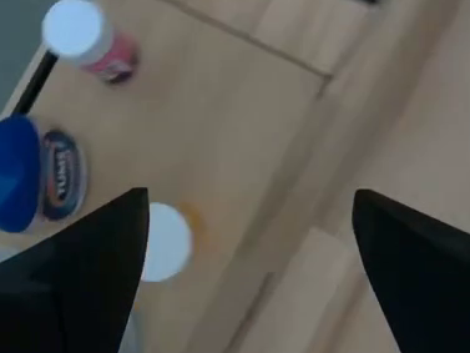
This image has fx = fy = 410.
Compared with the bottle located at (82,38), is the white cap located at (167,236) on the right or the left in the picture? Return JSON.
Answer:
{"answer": "right"}
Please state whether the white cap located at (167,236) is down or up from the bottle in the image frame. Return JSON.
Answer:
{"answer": "down"}
